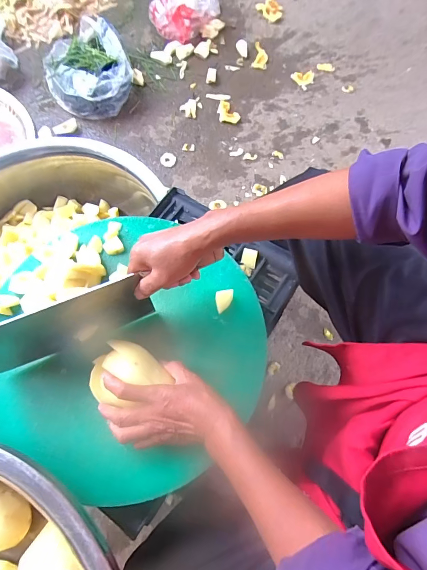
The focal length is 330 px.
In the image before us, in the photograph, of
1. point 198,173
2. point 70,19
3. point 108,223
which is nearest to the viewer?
point 108,223

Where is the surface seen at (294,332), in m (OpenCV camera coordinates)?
(0.212, 0.124, 0.865)

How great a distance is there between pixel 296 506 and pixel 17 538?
387 mm

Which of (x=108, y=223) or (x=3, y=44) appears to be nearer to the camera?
(x=108, y=223)

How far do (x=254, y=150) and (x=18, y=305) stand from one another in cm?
85.1

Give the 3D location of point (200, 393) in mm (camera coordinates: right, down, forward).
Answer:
(-15, 129, 395)

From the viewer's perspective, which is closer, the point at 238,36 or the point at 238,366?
the point at 238,366

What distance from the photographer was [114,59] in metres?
1.117

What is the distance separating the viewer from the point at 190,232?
0.375 metres

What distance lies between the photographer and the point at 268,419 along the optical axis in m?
0.779

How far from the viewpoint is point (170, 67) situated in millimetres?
1227

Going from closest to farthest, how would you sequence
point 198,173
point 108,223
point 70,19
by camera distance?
point 108,223 < point 198,173 < point 70,19

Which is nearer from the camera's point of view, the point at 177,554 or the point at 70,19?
the point at 177,554

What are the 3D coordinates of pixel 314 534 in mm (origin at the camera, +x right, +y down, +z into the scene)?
(87, 215, 283)

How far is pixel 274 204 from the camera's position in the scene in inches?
13.86

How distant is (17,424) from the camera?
1.428 ft

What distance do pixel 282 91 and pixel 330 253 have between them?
0.972 metres

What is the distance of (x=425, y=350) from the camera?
41.2cm

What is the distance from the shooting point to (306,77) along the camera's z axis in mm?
1190

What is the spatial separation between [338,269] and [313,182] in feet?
0.441

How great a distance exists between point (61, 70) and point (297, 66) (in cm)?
81.0

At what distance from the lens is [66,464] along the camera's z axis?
16.09 inches

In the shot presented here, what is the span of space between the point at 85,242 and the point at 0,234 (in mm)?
382
